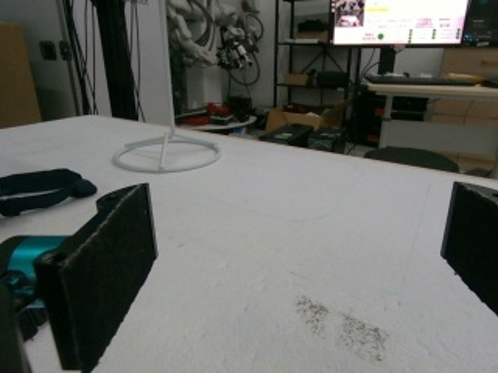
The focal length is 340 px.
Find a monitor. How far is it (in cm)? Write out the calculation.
Position in the image: (369, 22)
Edge pixels: (330, 23), (462, 23)
Size in the image = 462 − 330 = 132 px
Physical size ≈ 58.8 cm
Distance = focal length × physical size / size in the image = 340 × 58.8 / 132 = 151.5 cm
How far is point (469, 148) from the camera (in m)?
1.751
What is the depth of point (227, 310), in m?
0.189
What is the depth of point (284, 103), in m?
3.552
